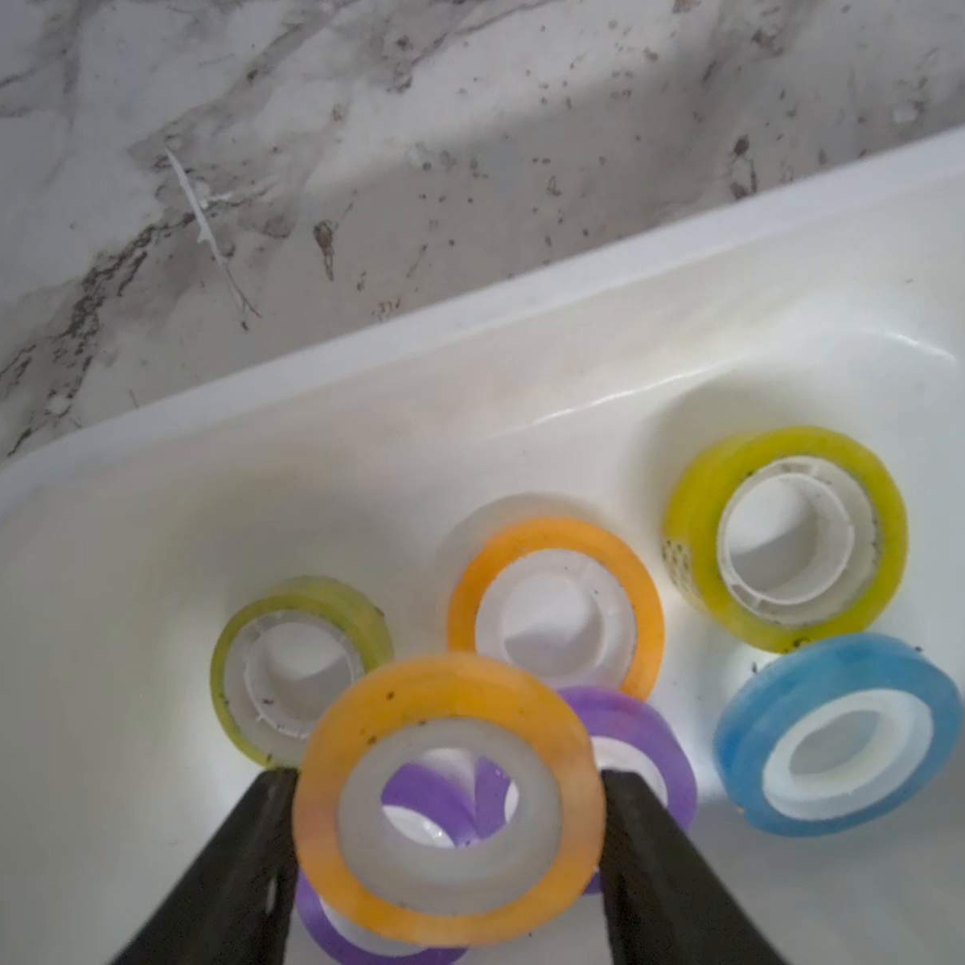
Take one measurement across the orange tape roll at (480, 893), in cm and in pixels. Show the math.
True size ≈ 4.8 cm
Opposite edges: (293, 811), (601, 788)
Size in the image = √((601 - 293)² + (811 - 788)²) = 309 px
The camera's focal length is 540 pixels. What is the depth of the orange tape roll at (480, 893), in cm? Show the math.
Distance = focal length · true size / size in the image = 540 · 4.8 / 309 = 8.4 cm
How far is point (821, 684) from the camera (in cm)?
11.9
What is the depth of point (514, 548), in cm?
13.4
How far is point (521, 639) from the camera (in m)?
0.139
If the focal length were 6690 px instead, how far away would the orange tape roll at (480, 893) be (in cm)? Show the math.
Distance = focal length · true size / size in the image = 6690 · 4.8 / 309 = 103.9 cm
